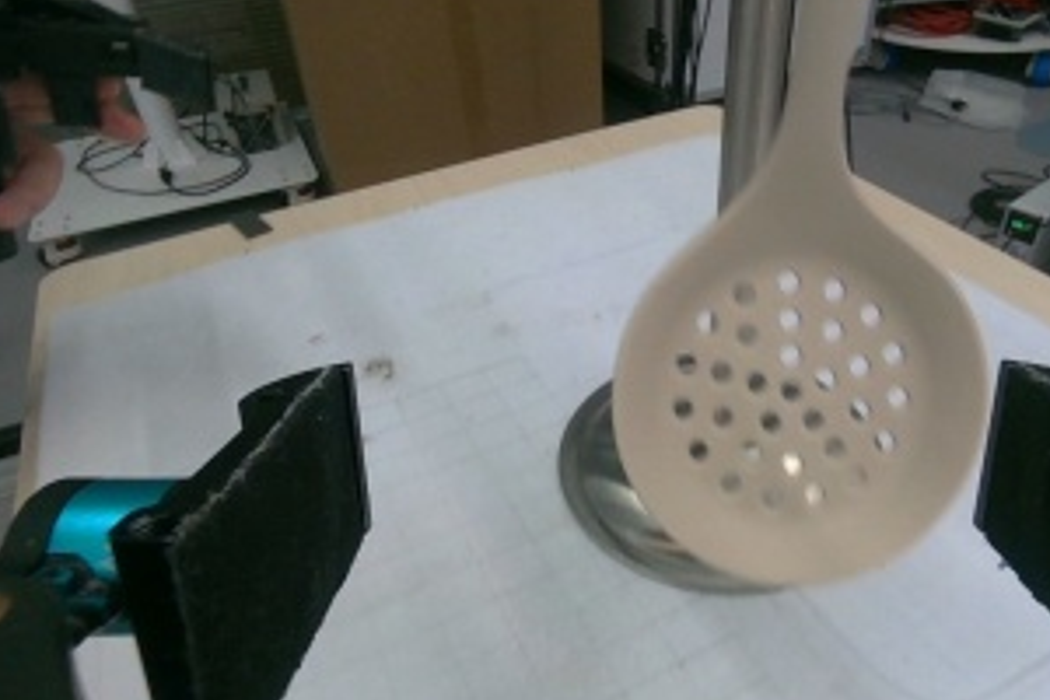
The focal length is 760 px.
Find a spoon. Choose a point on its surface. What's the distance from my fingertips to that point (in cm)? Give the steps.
Where the fingertips would meet: at (651, 417), depth ≈ 11.2 cm
Spoon: at (803, 411), depth ≈ 20.6 cm
Forward = object depth − fingertip depth = 20.6 − 11.2 = 9.4 cm
Right of the fingertips ≈ 4.9 cm
Down from the fingertips ≈ 0.4 cm
Total distance = √(forward² + right² + down²) = √(9.4² + 4.9² + 0.4²) = 10.6 cm
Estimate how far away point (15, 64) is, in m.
0.315
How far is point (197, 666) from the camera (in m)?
0.062
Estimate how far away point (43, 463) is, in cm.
37.0
